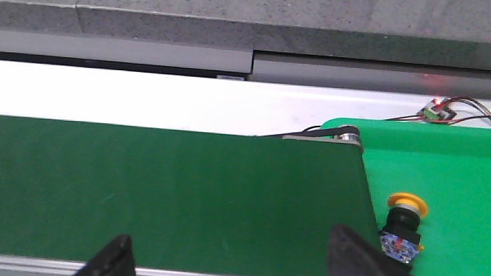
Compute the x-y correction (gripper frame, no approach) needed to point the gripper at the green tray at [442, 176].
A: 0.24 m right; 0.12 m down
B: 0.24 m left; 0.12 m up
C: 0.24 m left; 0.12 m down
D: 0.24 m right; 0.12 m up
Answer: A
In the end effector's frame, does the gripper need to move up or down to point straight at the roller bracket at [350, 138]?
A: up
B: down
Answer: B
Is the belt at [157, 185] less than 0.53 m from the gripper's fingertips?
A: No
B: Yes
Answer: B
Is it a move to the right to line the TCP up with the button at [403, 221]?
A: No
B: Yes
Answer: B
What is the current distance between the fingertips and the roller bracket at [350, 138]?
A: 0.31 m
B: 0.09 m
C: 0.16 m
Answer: A
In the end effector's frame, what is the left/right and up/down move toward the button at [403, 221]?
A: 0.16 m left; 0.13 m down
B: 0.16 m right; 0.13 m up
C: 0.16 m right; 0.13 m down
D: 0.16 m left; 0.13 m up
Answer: C
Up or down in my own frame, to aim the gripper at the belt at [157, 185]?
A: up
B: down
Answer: B
